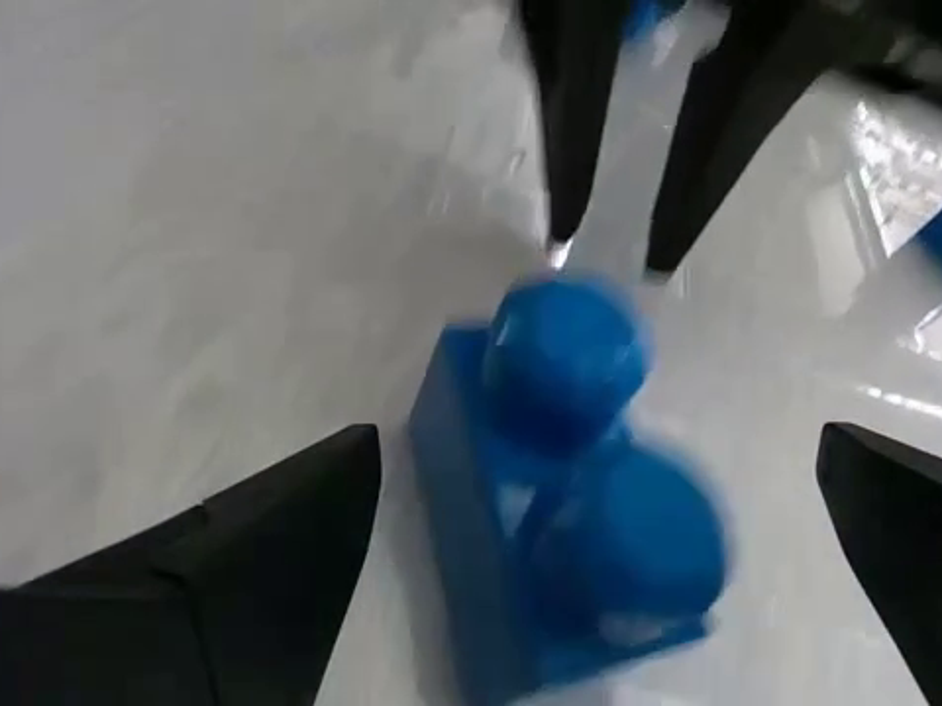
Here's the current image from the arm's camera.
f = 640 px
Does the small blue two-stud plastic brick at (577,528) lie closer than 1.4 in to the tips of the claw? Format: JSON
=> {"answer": true}
